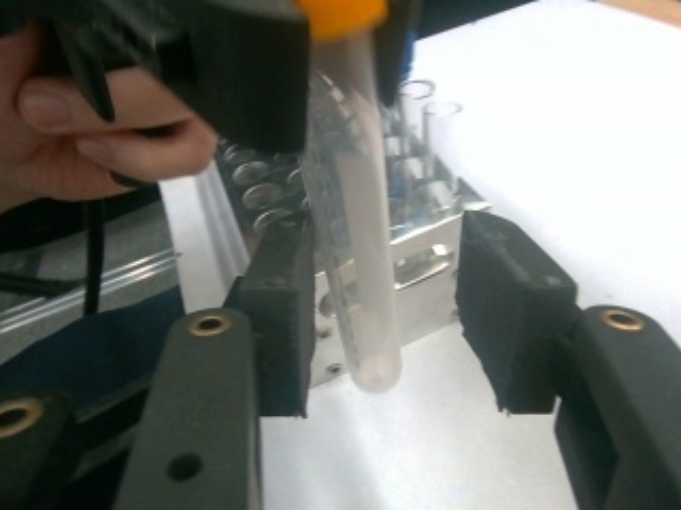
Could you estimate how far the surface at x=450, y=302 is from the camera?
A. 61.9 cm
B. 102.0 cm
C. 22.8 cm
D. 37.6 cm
C. 22.8 cm
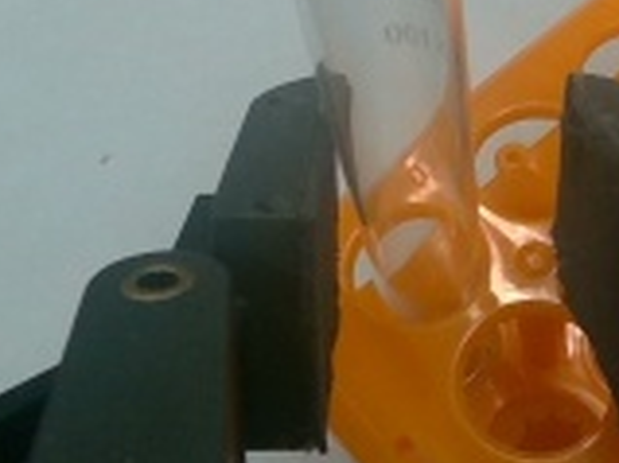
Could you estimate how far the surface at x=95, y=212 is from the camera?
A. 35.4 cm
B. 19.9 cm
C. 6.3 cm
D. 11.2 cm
B. 19.9 cm
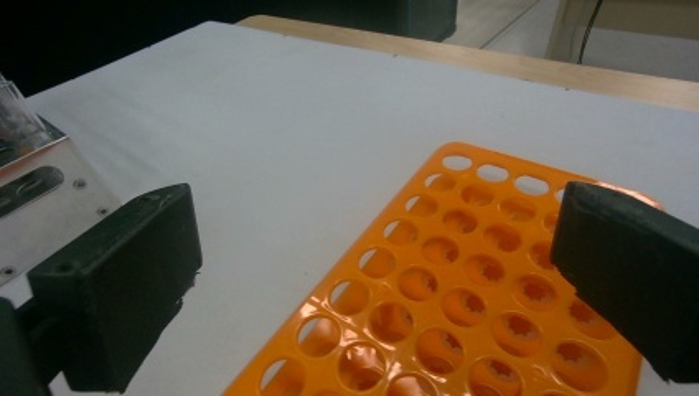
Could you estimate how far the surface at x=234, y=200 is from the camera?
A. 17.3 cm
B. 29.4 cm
B. 29.4 cm
